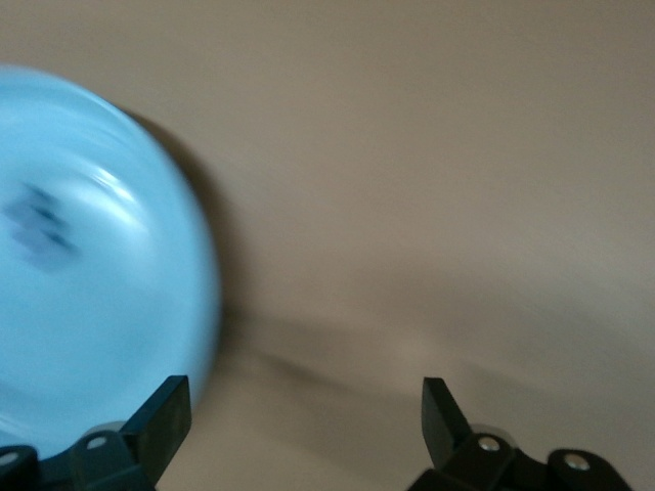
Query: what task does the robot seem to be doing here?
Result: The gripper is open above a tan surface near a dish, maybe to pick or place something, but the exact task isn't clear.
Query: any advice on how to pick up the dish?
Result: Grip it gently by the rim and keep it level.
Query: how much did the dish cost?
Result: Can't tell its price from the photo.
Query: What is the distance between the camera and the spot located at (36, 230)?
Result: 8.0in
